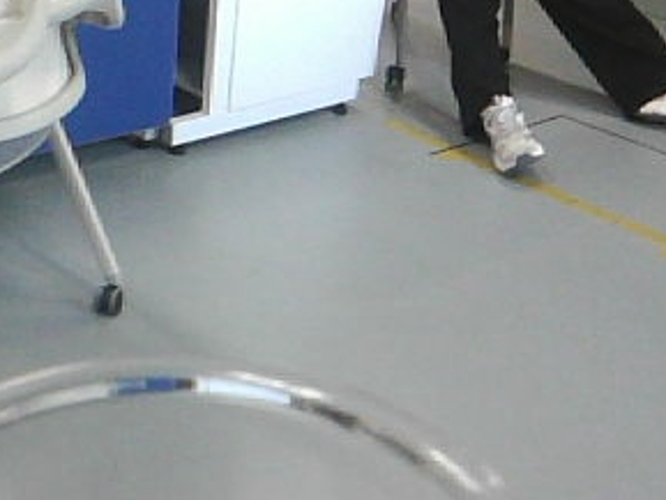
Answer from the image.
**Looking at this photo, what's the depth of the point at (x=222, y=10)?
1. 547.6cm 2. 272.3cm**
2

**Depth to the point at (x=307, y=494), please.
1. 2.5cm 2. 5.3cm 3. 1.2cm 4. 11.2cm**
4

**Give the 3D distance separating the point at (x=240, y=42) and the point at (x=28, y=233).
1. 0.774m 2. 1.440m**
1

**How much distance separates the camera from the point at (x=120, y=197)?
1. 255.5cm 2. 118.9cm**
1

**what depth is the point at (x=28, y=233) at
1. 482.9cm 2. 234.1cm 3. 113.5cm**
2

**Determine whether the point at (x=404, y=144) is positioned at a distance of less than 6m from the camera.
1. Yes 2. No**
1

